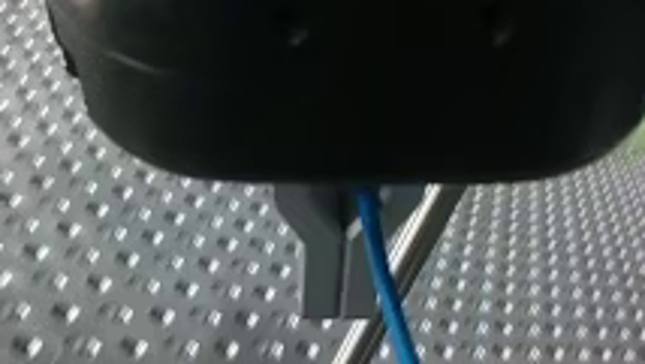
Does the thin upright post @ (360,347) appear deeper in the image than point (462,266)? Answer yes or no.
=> no
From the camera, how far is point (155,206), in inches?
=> 12.1in
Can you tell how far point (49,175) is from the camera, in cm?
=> 29.6cm
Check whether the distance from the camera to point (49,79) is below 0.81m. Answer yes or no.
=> yes
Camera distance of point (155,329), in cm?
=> 24.1cm
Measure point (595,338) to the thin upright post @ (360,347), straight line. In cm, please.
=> 19.0cm
